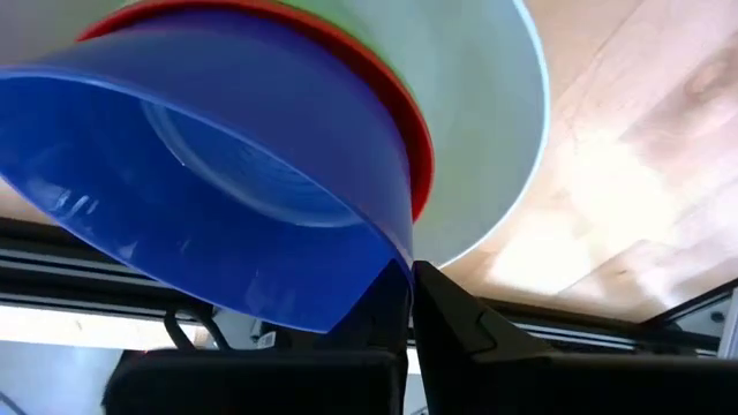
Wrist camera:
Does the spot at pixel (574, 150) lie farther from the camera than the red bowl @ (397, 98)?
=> Yes
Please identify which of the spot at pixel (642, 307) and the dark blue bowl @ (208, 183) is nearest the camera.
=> The dark blue bowl @ (208, 183) is in front.
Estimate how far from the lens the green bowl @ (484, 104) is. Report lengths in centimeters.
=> Looks like 16 centimeters.
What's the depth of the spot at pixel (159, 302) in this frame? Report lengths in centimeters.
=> It's 27 centimeters away.
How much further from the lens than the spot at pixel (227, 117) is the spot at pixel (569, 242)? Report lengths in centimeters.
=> Around 20 centimeters deeper.
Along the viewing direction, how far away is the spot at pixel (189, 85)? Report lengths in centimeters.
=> About 7 centimeters.
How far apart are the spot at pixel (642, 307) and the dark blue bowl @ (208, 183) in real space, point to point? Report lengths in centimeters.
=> 41 centimeters
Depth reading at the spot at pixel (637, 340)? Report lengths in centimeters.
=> Roughly 38 centimeters.
